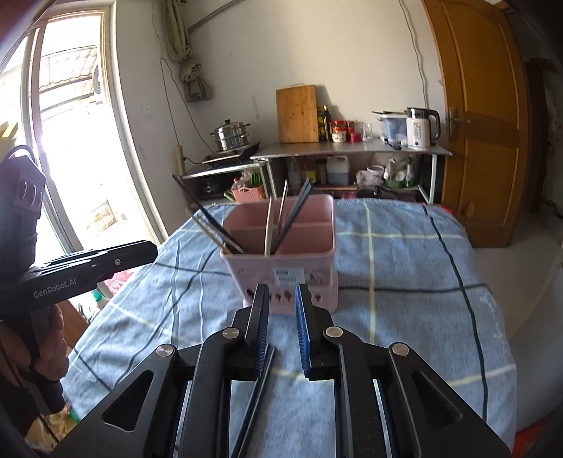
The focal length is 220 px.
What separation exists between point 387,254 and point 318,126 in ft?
4.402

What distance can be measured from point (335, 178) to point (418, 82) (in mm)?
1026

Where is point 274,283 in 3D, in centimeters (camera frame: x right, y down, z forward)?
(-0.8, 6.2, 28.5)

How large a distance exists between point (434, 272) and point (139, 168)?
160.9cm

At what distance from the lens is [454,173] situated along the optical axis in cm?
98.8

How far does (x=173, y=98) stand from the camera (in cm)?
129.9

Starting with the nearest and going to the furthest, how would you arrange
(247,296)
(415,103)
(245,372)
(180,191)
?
(245,372), (247,296), (415,103), (180,191)

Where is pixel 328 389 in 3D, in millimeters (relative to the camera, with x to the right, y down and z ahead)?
(55, 174, 197)

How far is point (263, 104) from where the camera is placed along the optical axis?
148.3 centimetres

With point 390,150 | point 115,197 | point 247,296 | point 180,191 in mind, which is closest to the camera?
point 247,296

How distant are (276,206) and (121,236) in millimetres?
3243

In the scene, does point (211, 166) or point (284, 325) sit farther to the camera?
point (211, 166)

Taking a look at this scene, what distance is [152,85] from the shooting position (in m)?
1.088

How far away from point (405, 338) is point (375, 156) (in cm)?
152.6

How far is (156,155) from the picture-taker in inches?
50.78

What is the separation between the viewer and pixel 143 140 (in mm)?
1168

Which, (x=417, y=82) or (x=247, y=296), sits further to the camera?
(x=417, y=82)

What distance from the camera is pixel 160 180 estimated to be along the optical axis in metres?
1.364

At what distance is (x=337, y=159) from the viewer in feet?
4.687

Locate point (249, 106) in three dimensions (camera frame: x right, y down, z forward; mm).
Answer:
(-247, -1056, 1518)

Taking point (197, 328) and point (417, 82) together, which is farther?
point (417, 82)

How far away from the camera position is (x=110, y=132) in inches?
40.94

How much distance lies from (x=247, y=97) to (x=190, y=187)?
87.0 centimetres
